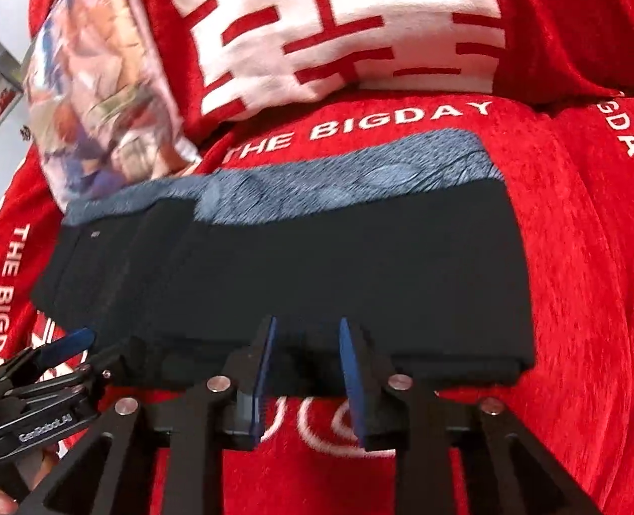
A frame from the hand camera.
Do you think the pants @ (365,265) or the spot at (50,331) is closer to the camera?
[A] the pants @ (365,265)
[B] the spot at (50,331)
Answer:
[A] the pants @ (365,265)
How far into the scene is the spot at (315,241), counting from the camera?
[A] 9 centimeters
[B] 37 centimeters
[C] 4 centimeters
[D] 18 centimeters
Answer:
[D] 18 centimeters
Which is the more distant of the spot at (391,43) and the spot at (420,234)?
[A] the spot at (420,234)
[B] the spot at (391,43)
Answer:
[B] the spot at (391,43)
Which is the far one, the spot at (140,140) or the spot at (162,413)?
[A] the spot at (140,140)
[B] the spot at (162,413)
Answer:
[A] the spot at (140,140)
